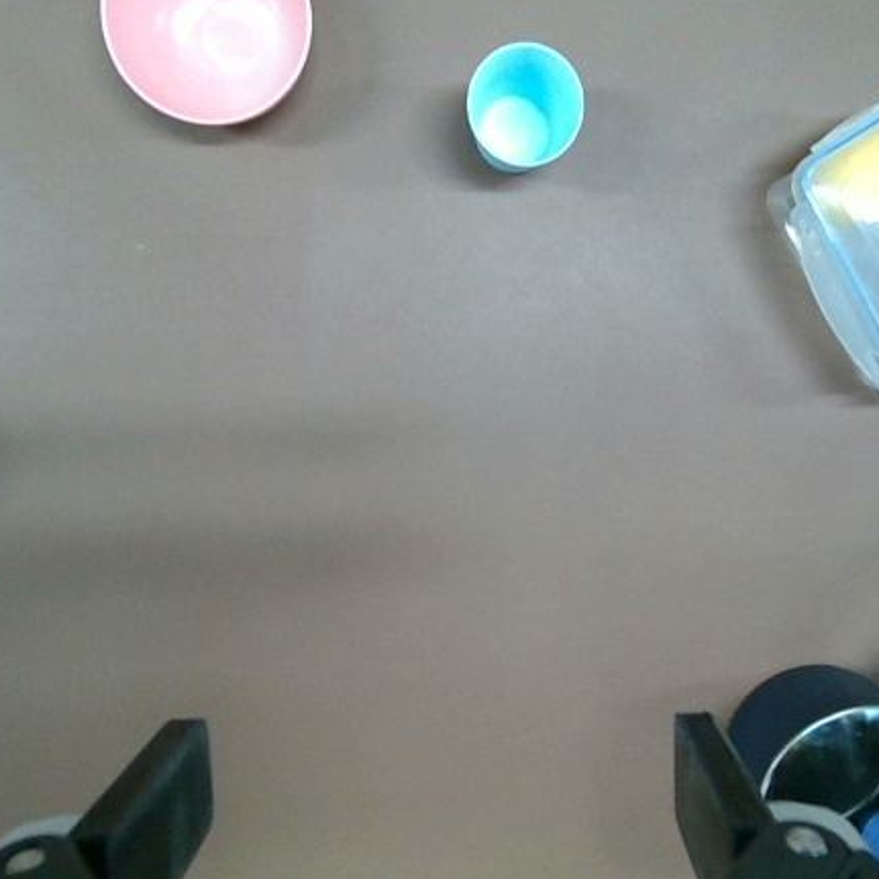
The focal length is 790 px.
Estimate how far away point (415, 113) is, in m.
0.58
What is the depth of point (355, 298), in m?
0.60
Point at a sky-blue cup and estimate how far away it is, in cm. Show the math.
Location: (527, 92)
Edges: (505, 45), (545, 163)
Span in the image = sqrt((545 - 505)^2 + (163 - 45)^2) = 125 px
Actual span: about 8.3 cm
Depth = focal length * actual span / span in the image = 790 * 8.3 / 125 = 52.5 cm
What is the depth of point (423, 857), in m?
0.67
